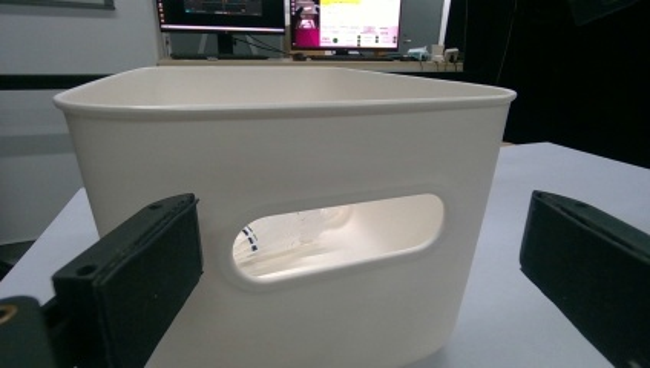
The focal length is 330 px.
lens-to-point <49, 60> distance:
108.2 cm
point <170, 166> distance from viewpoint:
9.5 cm
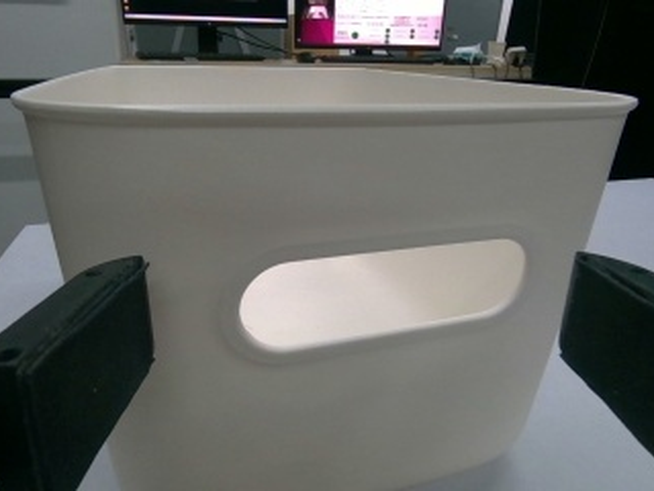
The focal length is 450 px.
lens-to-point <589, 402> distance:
22.9 cm
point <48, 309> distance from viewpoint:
6.3 cm
